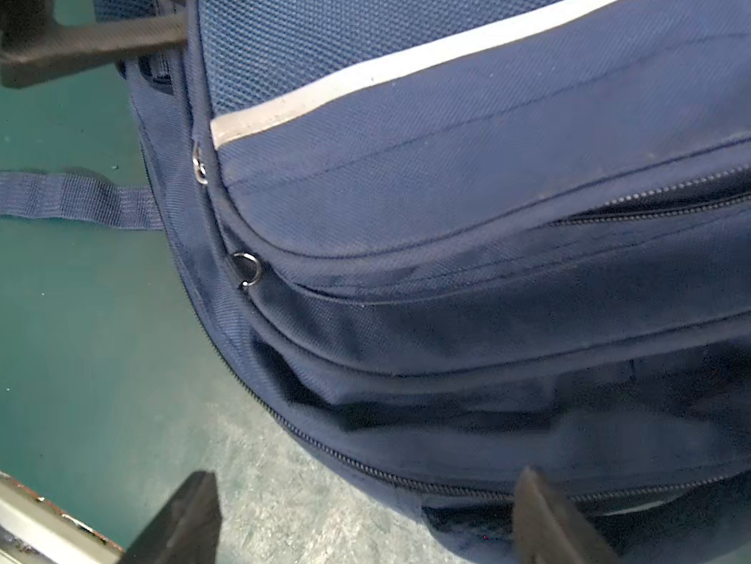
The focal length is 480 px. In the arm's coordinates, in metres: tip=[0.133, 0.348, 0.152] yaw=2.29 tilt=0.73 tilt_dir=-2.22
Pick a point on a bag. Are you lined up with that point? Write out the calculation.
Bag: at (588, 145)
Where the gripper would land, going straight down: (388, 436)
Error right in the image ≈ 0.061 m
Error up in the image ≈ 0.078 m
Image right, in the arm's axes = (cos(yaw), sin(yaw)) = (cos(2.29), sin(2.29)) = (-0.659, 0.752)
Image up, in the arm's axes = (-sin(yaw), cos(yaw)) = (-0.752, -0.659)
Move = error right × image right + error up × image up = 0.061 × (-0.659, 0.752) + 0.078 × (-0.752, -0.659) = (-0.099, -0.006) m
Goal = tip + move = (0.133, 0.348) + (-0.099, -0.006) = (0.034, 0.342) m
Distance to move = √((-0.099)² + (-0.006)²) = 0.099 m
Lined up (within 0.02 m)? 0.099 ≥ 0.02, so no
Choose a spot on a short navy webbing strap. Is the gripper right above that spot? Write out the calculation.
Short navy webbing strap: at (6, 193)
Where the gripper would land, going straight down: (388, 436)
Error right in the image ≈ -0.234 m
Error up in the image ≈ 0.113 m
Image right, in the arm's axes = (cos(yaw), sin(yaw)) = (cos(2.29), sin(2.29)) = (-0.659, 0.752)
Image up, in the arm's axes = (-sin(yaw), cos(yaw)) = (-0.752, -0.659)
Move = error right × image right + error up × image up = -0.234 × (-0.659, 0.752) + 0.113 × (-0.752, -0.659) = (0.069, -0.250) m
Goal = tip + move = (0.133, 0.348) + (0.069, -0.250) = (0.202, 0.098) m
Distance to move = √(0.069² + (-0.250)²) = 0.259 m
Lined up (within 0.02 m)? 0.259 ≥ 0.02, so no
